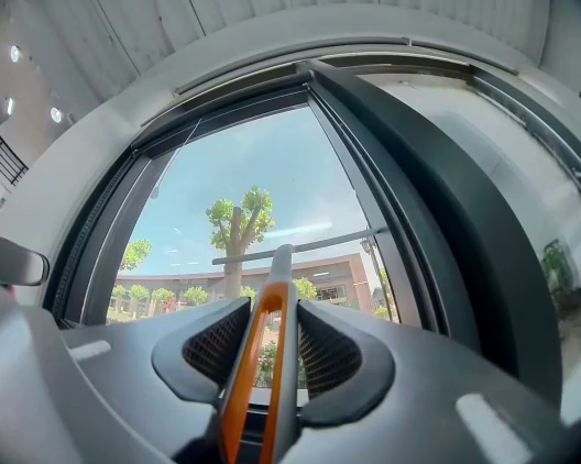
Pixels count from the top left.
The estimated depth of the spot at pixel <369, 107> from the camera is 22.8 cm.
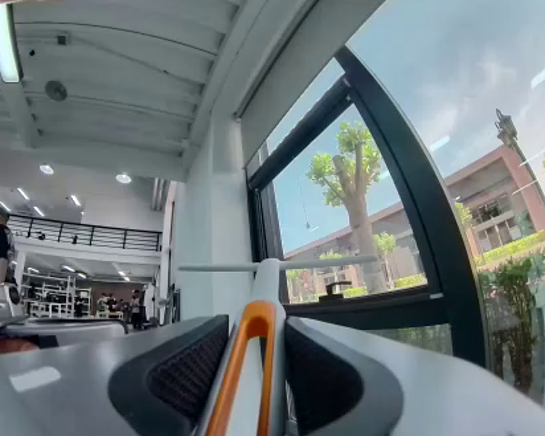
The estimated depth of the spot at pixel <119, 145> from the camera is 194.4 cm.
